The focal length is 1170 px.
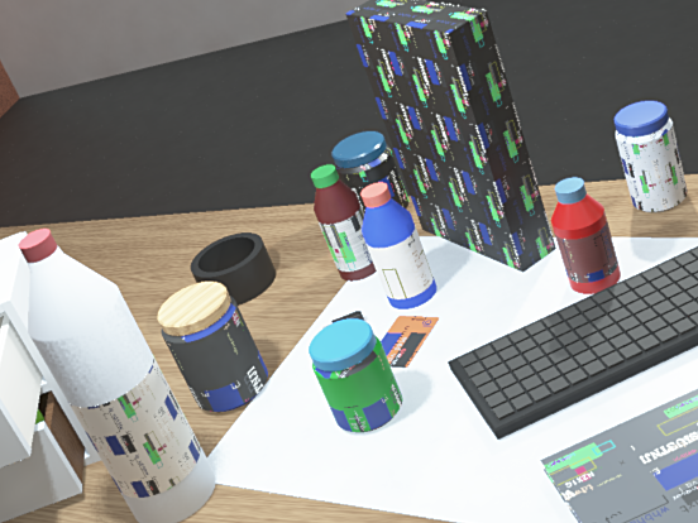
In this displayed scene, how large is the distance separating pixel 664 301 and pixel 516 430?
20.3 cm

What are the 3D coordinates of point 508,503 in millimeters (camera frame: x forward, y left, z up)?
(1007, -138, -208)

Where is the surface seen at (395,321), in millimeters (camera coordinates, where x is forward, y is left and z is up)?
(1298, -51, -67)

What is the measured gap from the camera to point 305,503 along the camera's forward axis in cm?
109.8

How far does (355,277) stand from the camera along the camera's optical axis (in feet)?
4.58

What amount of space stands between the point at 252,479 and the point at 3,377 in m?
0.26

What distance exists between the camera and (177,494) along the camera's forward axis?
1123mm

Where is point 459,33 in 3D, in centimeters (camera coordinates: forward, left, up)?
(115.9, -11.0, 22.7)

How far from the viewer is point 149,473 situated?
1.10 meters

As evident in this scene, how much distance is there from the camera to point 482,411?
1.10 meters

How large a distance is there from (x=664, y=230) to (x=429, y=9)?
1.158 ft

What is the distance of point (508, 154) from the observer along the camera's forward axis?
1.24 meters

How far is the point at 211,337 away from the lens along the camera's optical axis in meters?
1.21

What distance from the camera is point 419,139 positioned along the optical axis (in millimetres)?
1324

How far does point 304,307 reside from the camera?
1.39 metres

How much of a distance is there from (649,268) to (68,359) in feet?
1.92
